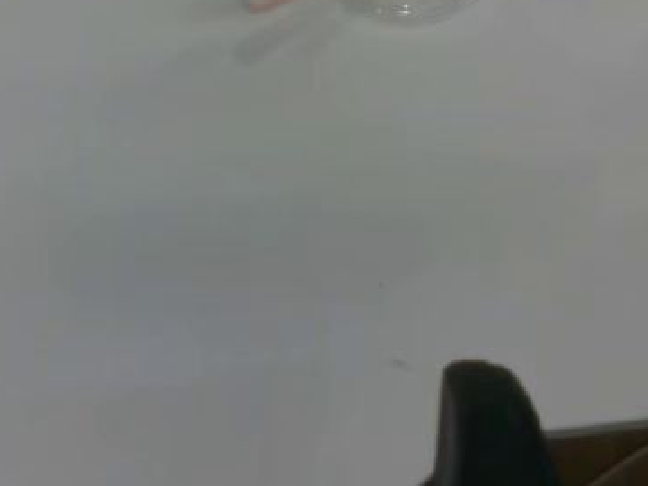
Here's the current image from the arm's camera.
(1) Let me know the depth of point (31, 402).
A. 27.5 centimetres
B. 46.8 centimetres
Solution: B.
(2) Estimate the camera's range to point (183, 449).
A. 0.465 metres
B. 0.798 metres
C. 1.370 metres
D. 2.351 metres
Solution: A.
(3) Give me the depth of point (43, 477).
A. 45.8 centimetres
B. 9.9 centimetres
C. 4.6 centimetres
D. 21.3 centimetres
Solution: A.
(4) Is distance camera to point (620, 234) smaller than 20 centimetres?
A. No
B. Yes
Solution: A.
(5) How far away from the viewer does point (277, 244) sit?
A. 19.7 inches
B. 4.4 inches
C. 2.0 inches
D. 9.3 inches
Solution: A.
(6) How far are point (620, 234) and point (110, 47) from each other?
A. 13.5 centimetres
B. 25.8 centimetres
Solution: B.
